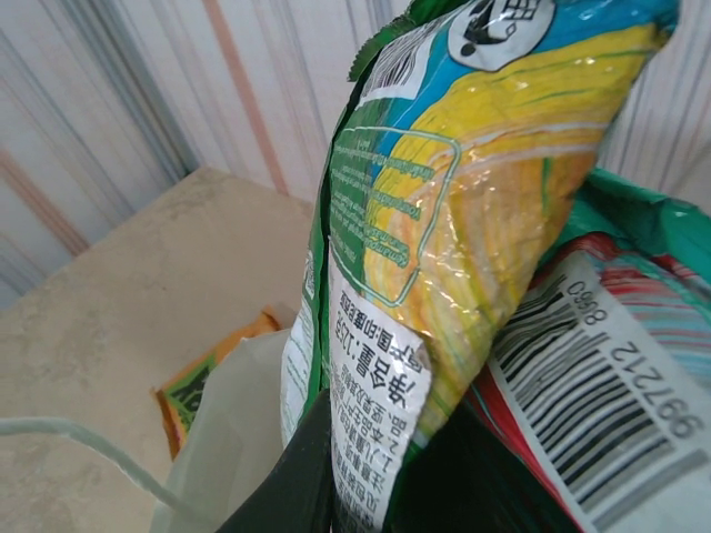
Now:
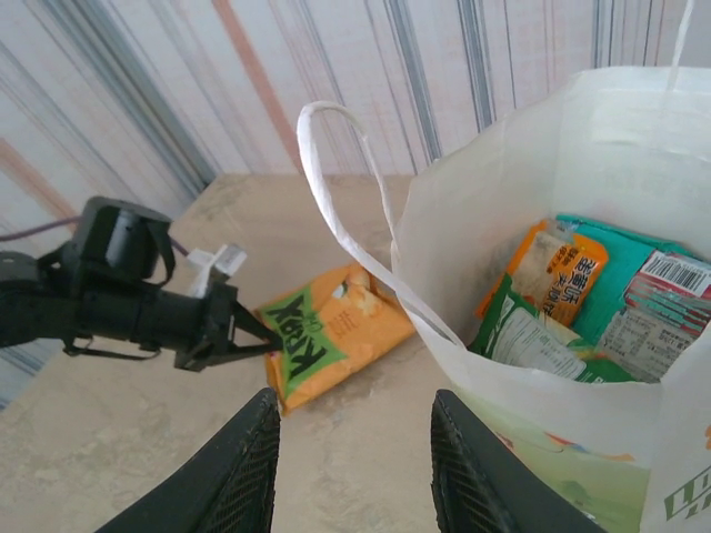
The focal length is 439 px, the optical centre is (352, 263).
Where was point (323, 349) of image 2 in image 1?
hidden
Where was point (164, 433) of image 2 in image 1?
[41, 466]
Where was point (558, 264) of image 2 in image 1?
hidden
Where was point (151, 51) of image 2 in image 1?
[140, 26]
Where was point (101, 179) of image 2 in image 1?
[68, 151]
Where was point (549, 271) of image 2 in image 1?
hidden
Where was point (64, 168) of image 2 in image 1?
[27, 134]
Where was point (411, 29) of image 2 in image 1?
hidden
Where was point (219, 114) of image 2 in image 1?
[203, 109]
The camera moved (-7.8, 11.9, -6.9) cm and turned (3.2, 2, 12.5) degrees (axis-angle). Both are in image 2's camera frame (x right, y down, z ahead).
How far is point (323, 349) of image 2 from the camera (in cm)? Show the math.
Same point in image 1: hidden, so can't triangulate
Depth: about 48.2 cm
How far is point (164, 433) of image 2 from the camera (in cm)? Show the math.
Same point in image 1: (41, 466)
Lens distortion: small
Corrected for the turn = (41, 466) rotated by (-3.2, -2, -12.5) degrees = (64, 571)
Shift in y = 571 - 433 = 138 px
Pixels from centre = 571 - 263 = 308 px
Depth = (focal length * move down - pixels from centre * move ahead) / shift = (439 * 11.9 - 308 * (-6.9)) / 138 = (5224.1 - (-2125.2)) / 138 = 7349.3 / 138 = 53.3 cm
